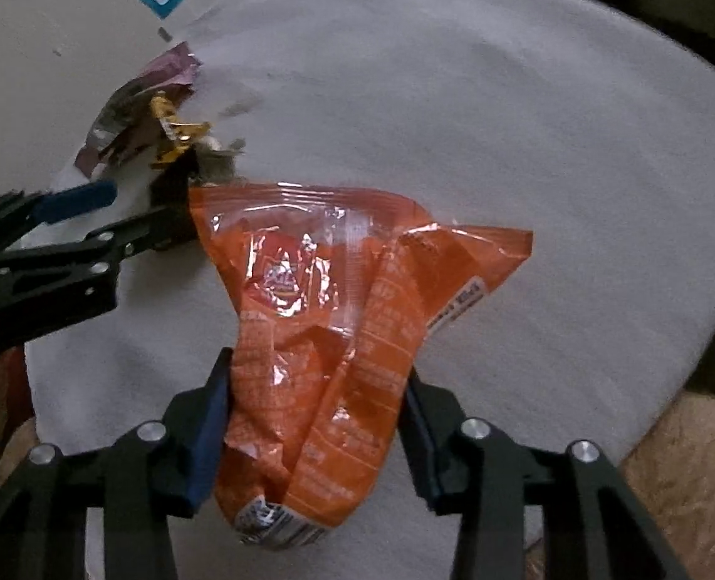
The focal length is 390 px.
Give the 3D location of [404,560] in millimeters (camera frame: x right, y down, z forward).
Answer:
(23, 112, 129)

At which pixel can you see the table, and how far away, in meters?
[535,130], 0.162 meters

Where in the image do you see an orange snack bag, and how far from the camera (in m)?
(334, 318), 0.105 m

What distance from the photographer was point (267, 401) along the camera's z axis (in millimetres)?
94

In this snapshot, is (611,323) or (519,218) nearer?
(611,323)

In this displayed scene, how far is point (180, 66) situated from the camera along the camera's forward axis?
0.254m

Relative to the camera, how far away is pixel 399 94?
19.7 centimetres

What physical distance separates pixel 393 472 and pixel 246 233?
0.356ft

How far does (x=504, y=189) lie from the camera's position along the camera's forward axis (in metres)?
0.161

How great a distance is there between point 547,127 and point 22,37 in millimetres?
733

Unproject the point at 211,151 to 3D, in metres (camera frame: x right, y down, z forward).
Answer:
(-0.088, -0.085, 0.211)

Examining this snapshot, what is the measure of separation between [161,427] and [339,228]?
0.076 meters

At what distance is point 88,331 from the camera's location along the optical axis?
0.241 meters

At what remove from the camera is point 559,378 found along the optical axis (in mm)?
132

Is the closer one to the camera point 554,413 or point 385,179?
point 554,413

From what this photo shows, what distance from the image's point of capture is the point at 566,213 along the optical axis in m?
0.147

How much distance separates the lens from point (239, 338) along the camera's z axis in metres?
0.103

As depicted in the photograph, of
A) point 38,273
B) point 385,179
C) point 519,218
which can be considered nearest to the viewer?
point 38,273

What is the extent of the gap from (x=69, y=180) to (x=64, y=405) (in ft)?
0.884
